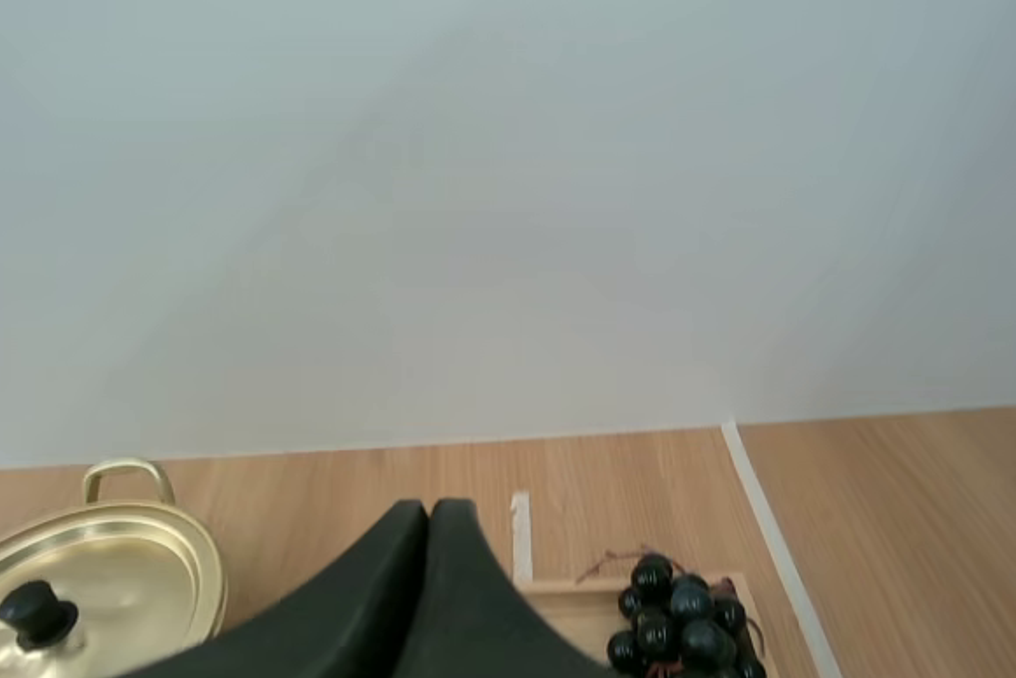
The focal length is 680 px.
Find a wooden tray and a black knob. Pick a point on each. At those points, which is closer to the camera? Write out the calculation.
Wooden tray: at (580, 610), depth ≈ 39.9 cm
Black knob: at (42, 619), depth ≈ 32.5 cm
Depths: 32.5 < 39.9
Closer to the camera: black knob
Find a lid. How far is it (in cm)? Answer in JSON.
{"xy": [105, 587], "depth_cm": 36.0}
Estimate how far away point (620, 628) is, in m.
0.388
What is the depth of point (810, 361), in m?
0.500
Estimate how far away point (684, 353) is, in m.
0.494
